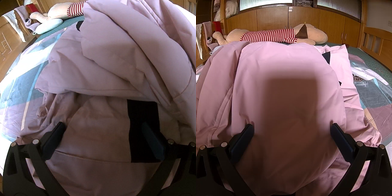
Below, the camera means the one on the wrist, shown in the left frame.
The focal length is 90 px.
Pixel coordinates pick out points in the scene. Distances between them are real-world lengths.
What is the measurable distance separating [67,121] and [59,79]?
54mm

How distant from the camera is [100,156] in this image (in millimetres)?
72

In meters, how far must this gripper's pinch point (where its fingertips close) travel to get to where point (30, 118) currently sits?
0.174

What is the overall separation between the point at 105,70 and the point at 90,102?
0.043m

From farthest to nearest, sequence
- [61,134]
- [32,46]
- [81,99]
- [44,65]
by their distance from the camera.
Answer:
1. [32,46]
2. [44,65]
3. [81,99]
4. [61,134]

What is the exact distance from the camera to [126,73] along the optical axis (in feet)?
0.275

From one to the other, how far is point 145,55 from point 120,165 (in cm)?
10.2

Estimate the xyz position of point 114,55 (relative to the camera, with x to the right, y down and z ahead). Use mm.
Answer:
(16, -42, 83)

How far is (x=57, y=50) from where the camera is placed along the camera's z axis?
125mm

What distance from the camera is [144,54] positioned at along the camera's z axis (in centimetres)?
7.0

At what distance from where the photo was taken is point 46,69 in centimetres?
12.0

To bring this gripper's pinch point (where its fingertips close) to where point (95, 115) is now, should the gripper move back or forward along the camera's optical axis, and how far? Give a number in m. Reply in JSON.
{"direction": "back", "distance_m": 0.031}

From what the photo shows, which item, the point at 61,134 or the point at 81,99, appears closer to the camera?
the point at 61,134

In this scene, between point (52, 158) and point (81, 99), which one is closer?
point (52, 158)

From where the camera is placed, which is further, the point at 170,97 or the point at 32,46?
the point at 32,46

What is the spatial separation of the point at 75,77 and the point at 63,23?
32.90 inches

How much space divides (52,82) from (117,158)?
11.8 centimetres

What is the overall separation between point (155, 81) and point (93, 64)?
68mm

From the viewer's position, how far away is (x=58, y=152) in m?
0.079

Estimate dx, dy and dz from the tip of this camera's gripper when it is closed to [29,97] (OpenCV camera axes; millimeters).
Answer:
(-196, -33, 74)

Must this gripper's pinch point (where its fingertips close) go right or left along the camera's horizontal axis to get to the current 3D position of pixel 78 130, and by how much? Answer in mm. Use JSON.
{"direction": "left", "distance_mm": 28}

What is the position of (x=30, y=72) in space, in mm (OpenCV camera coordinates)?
(-258, -93, 273)

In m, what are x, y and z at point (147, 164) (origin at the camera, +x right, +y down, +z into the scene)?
(0.046, 0.065, 0.061)

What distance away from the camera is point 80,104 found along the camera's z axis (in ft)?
0.376

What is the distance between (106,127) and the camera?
91 millimetres

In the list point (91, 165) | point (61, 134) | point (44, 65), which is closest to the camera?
point (91, 165)

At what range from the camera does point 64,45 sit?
0.127m
